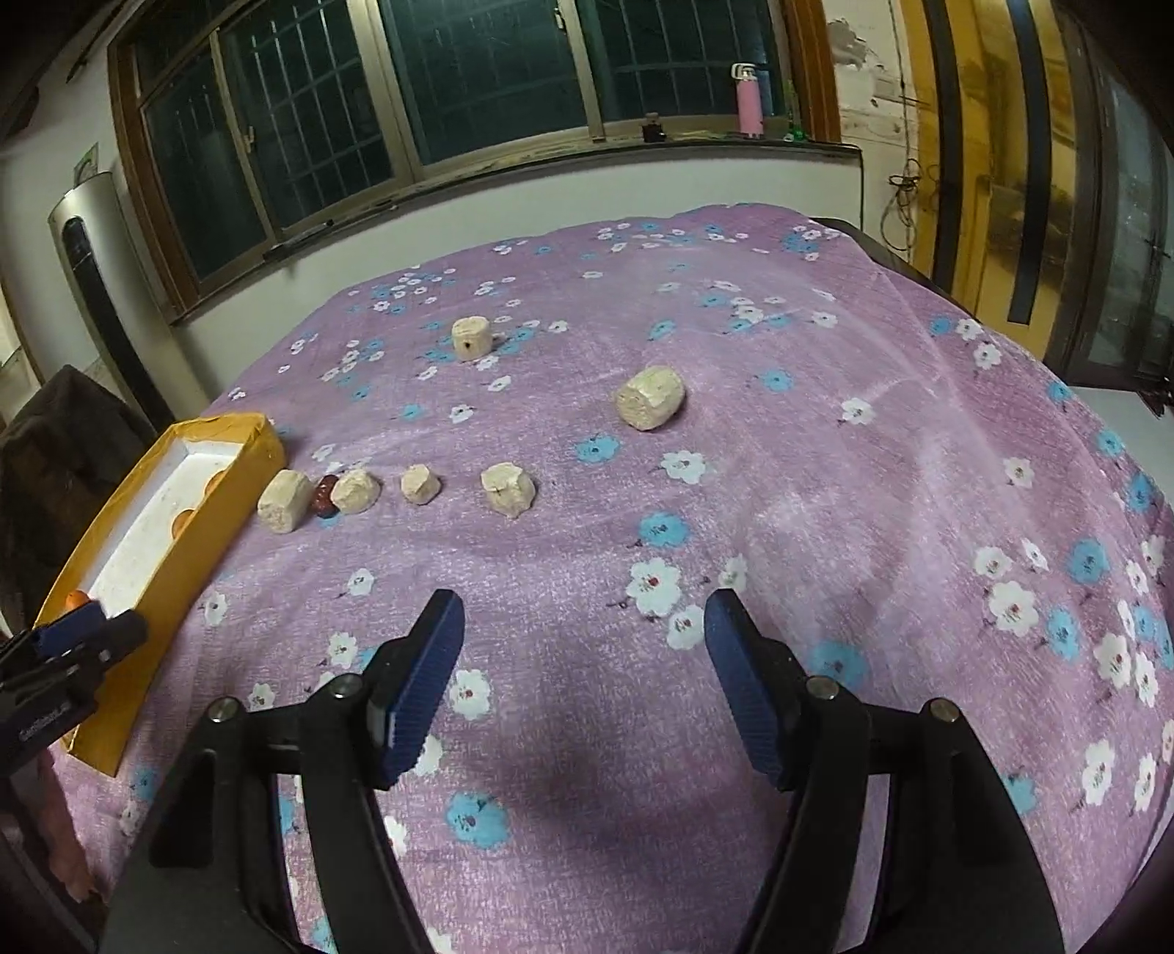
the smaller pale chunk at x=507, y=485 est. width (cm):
2.3
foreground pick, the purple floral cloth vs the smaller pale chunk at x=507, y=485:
purple floral cloth
